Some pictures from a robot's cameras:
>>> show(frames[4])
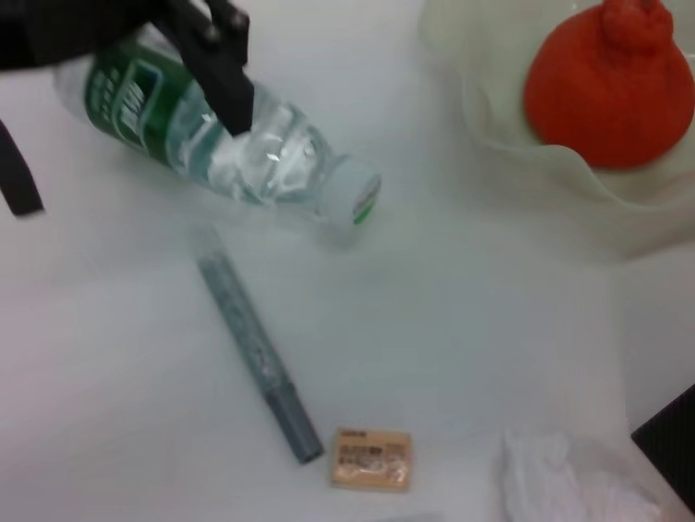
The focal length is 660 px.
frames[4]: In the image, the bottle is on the left.
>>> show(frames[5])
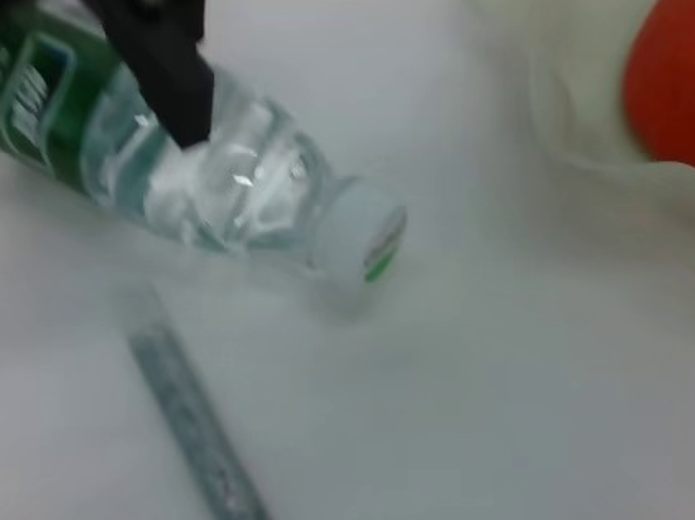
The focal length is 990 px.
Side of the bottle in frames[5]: left.
